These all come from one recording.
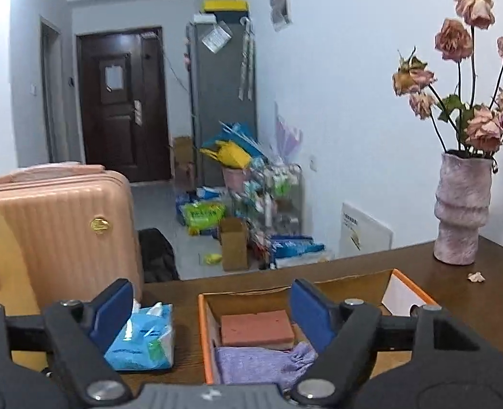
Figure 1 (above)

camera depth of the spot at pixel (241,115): 3049 millimeters
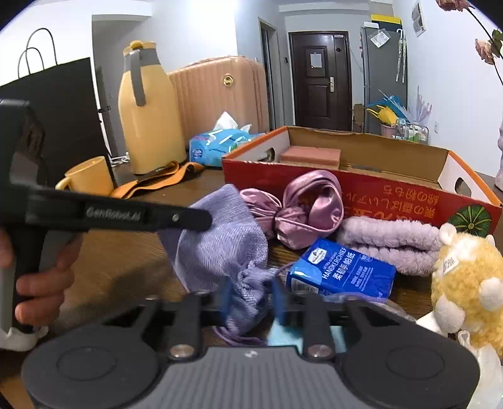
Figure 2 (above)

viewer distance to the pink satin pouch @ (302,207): 209 millimeters
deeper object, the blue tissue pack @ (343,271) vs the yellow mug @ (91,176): the yellow mug
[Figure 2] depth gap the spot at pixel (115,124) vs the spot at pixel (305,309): 3296 millimeters
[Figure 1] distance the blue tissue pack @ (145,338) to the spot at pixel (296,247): 1601 millimeters
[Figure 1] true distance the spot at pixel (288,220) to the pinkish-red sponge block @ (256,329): 1820 millimeters
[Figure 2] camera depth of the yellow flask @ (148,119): 415 millimeters
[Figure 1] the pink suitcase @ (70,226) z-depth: 479 millimeters
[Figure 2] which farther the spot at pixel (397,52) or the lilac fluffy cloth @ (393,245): the spot at pixel (397,52)
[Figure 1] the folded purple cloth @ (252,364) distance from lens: 406 millimeters
